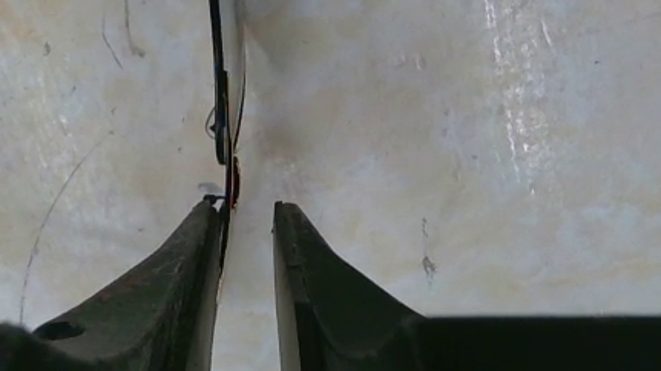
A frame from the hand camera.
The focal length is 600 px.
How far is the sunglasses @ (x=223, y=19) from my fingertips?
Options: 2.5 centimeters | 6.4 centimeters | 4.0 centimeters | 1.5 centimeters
6.4 centimeters

